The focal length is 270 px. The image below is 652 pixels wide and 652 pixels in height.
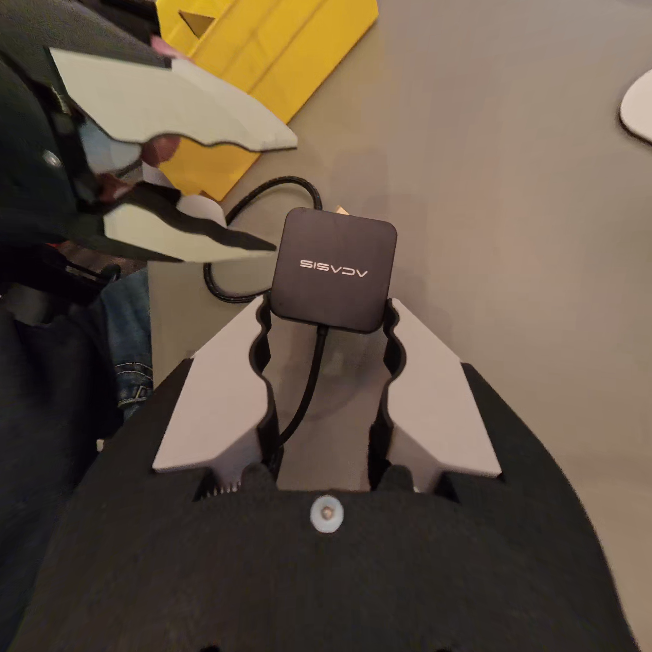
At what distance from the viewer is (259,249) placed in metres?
0.17

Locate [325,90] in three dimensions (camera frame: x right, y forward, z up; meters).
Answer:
(-0.001, 0.301, 0.259)

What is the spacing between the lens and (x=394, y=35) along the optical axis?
0.28m

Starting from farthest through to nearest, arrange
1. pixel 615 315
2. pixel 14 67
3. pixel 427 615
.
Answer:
pixel 615 315
pixel 14 67
pixel 427 615

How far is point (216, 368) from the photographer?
0.09m

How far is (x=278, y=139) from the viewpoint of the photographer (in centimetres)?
13.1

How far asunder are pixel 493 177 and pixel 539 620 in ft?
0.73

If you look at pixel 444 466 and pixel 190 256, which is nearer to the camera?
pixel 444 466

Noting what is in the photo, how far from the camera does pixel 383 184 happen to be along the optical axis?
227 millimetres

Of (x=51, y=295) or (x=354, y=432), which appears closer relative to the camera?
(x=354, y=432)

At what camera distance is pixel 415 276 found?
0.19m

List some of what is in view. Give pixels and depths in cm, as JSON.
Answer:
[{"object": "flat black square switch", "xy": [335, 268], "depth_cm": 14.3}]

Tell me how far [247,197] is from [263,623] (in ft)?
1.05

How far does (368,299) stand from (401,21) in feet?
1.09

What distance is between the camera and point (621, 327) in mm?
135

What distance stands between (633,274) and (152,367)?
1.218ft

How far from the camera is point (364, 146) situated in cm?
25.0

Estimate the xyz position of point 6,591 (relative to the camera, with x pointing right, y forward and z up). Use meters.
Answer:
(-0.205, 0.176, -0.170)
